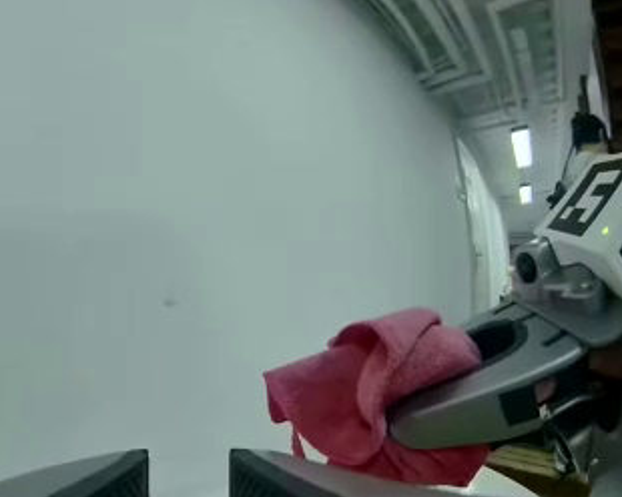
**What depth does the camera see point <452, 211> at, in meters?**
Maybe 2.27 metres.

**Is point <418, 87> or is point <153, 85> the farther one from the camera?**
Probably point <418, 87>.

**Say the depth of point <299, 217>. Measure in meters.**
About 0.82 metres.

